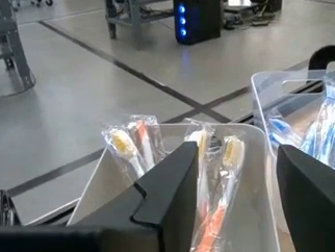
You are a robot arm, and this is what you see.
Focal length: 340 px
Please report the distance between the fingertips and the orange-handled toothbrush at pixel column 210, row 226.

15.4 cm

